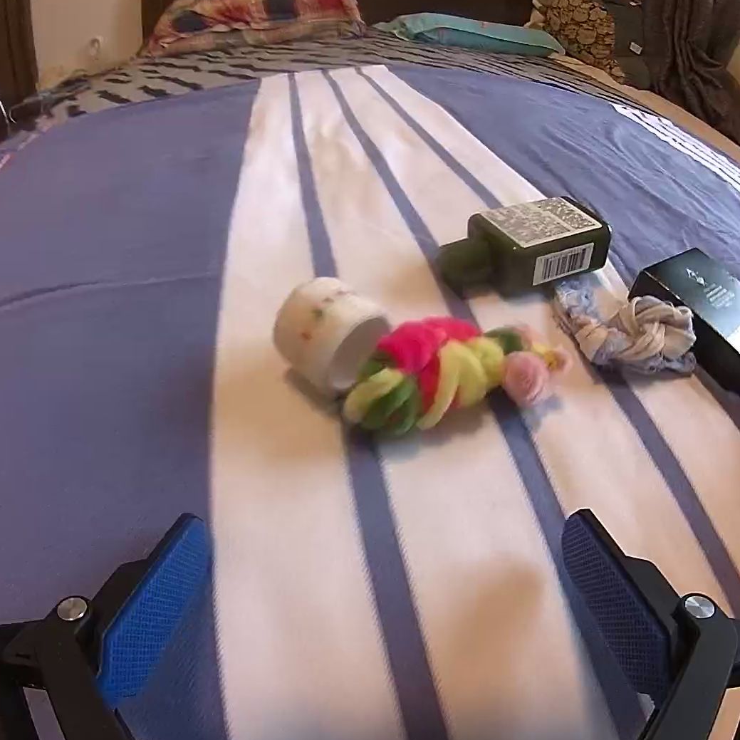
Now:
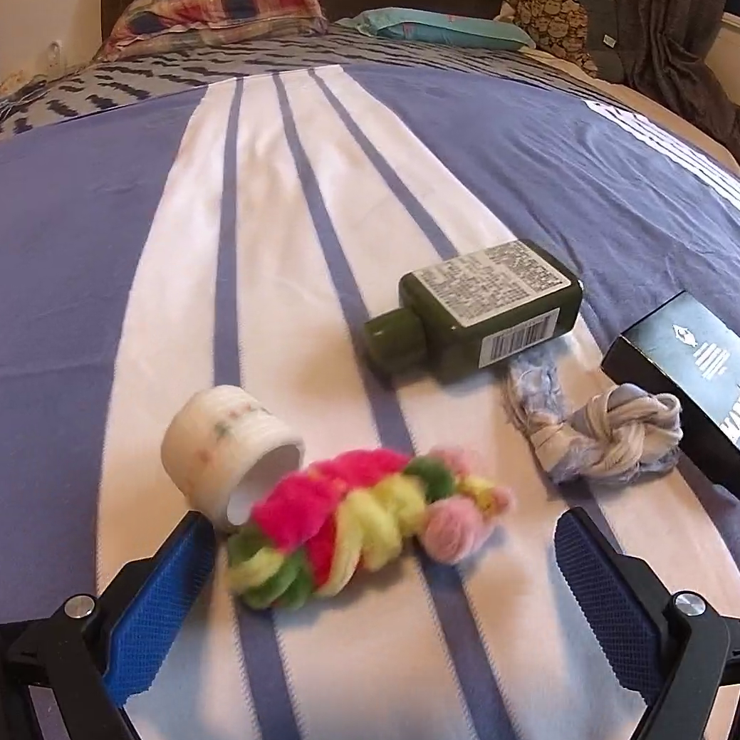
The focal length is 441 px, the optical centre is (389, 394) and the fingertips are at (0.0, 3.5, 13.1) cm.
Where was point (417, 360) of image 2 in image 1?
[485, 276]
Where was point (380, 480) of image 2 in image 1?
[468, 339]
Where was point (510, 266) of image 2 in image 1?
[553, 212]
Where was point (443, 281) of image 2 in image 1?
[503, 219]
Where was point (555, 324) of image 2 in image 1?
[590, 257]
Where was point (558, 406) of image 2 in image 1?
[596, 314]
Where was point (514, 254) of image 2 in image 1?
[556, 205]
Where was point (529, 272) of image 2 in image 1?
[569, 217]
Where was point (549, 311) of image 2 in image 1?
[585, 244]
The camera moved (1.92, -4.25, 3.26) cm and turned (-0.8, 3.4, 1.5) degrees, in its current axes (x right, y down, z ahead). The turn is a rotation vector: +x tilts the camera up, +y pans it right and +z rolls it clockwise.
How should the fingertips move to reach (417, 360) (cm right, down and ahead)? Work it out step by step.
Match in image 1: (485, 276)
Lens distortion: small
Corrected for the turn = (485, 276) rotated by (0.8, -3.4, -1.5) degrees = (455, 269)
Parallax in y = 269 - 360 = -91 px
Pixels from centre = 269 - 394 = -125 px
Depth = (focal length * move down - pixels from centre * move ahead) / parallax = (441 * (-4.25) - (-125) * 3.26) / (-91) = (-1874.25 - (-407.5)) / (-91) = -1466.75 / (-91) = 16.1 cm
Right of the camera = (x - centre x) * depth / focal length = (417 - 389) * 16.1 / 441 = 1.0 cm
Down from the camera = (y - centre y) * depth / focal length = (360 - 394) * 16.1 / 441 = -1.2 cm
From the fingertips = (right, down, depth) - fingertips = (1.0, -1.2, 16.1) - (0.0, 3.5, 13.1) = (1.0, -4.7, 3.0) cm
Would the fingertips close on that exact spot? no
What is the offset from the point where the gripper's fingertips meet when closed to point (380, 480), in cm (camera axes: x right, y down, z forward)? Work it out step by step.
Match in image 1: (468, 339)
Lens distortion: small
Corrected for the turn = (468, 339) rotated by (0.8, -3.4, -1.5) degrees = (440, 332)
Parallax in y = 332 - 480 = -148 px
Pixels from centre = 332 - 394 = -62 px
Depth = (focal length * move down - pixels from centre * move ahead) / parallax = (441 * (-4.25) - (-62) * 3.26) / (-148) = (-1874.25 - (-202.12)) / (-148) = -1672.13 / (-148) = 11.3 cm
Right of the camera = (x - centre x) * depth / focal length = (380 - 389) * 11.3 / 441 = -0.2 cm
Down from the camera = (y - centre y) * depth / focal length = (480 - 394) * 11.3 / 441 = 2.2 cm
From the fingertips = (right, down, depth) - fingertips = (-0.2, 2.2, 11.3) - (0.0, 3.5, 13.1) = (-0.2, -1.3, -1.8) cm
Would the fingertips close on that exact spot? maybe
